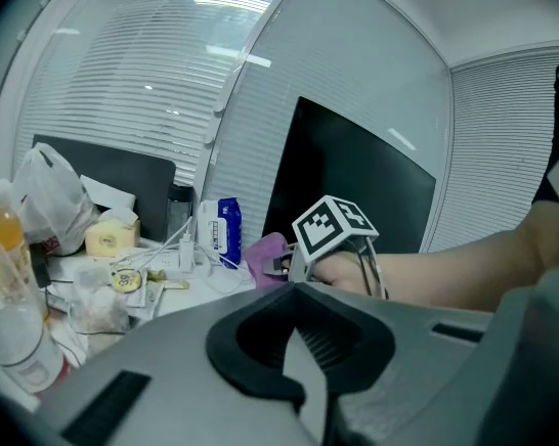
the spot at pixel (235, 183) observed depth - 448mm
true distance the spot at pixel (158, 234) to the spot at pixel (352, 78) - 863mm
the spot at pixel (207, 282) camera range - 353mm
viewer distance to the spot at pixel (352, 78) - 410mm
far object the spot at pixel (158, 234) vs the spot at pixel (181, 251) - the spot at pixel (158, 234)
